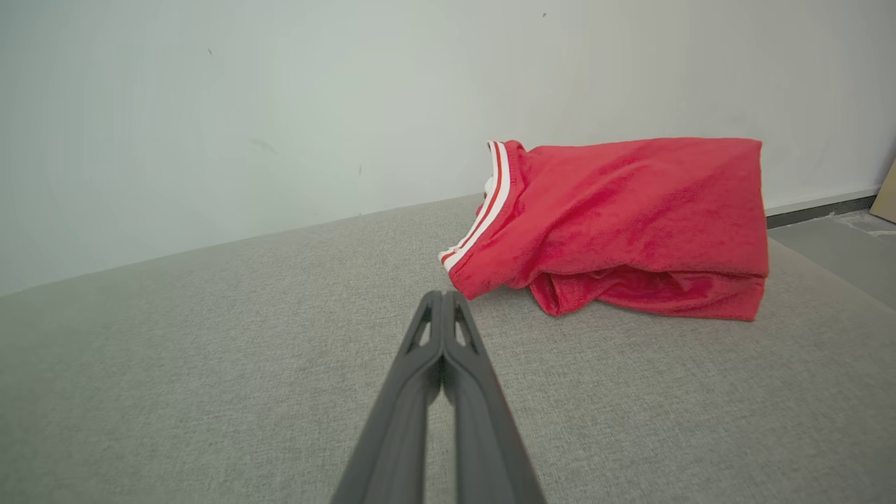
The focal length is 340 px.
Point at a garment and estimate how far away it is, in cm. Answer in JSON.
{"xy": [620, 222], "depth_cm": 21.7}
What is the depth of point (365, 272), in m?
0.315
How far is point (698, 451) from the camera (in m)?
0.160
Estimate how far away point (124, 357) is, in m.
0.278
